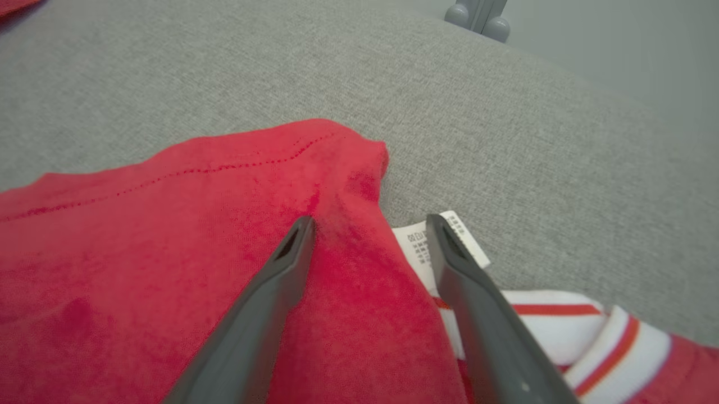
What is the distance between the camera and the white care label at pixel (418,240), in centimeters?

approx. 10.8 cm

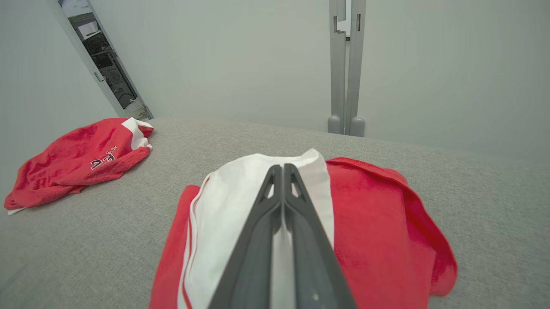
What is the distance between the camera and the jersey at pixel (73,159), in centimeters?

approx. 37.8 cm

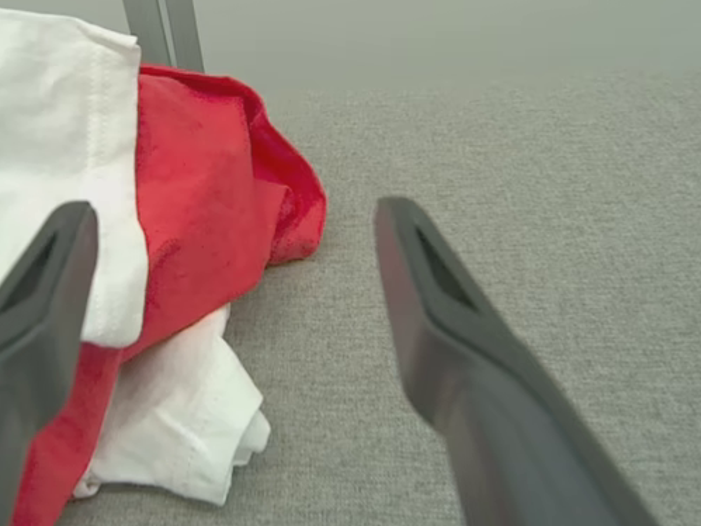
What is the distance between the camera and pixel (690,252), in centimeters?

approx. 29.8 cm

